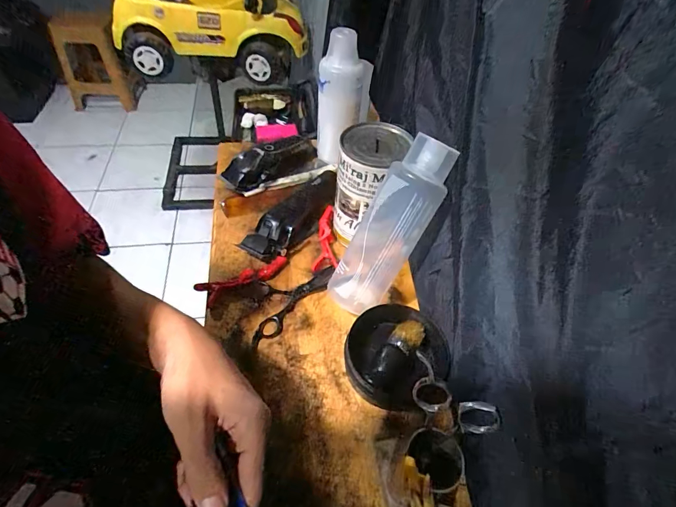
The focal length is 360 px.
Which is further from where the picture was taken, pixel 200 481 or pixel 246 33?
pixel 246 33

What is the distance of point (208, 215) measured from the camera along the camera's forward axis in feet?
5.824

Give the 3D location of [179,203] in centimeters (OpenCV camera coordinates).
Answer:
(-77.6, -24.4, 178.2)

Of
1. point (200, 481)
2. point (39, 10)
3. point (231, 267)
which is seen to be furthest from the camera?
point (39, 10)

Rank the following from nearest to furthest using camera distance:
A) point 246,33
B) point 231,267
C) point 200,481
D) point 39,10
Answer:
1. point 200,481
2. point 231,267
3. point 246,33
4. point 39,10

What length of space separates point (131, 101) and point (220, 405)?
255.9 cm

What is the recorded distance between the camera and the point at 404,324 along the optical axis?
0.384 metres

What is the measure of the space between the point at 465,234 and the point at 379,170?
4.40 inches

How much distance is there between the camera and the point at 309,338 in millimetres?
400

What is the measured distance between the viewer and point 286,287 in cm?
44.1

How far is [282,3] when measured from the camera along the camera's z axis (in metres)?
1.497

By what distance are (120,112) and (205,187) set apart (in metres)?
0.978

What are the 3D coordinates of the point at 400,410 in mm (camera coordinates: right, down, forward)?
(60, 152, 352)

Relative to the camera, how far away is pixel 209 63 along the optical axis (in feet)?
5.552

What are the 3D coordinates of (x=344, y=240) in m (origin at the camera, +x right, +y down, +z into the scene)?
(0.008, -0.017, 0.486)

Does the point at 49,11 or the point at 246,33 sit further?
the point at 49,11

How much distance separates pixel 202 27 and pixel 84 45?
1267 mm

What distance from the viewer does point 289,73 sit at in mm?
1469

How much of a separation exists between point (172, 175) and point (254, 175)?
5.069 feet

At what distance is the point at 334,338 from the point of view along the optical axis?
1.327 ft

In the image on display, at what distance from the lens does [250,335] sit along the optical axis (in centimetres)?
39.9

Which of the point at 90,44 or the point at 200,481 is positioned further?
the point at 90,44

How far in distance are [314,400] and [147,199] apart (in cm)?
174.7
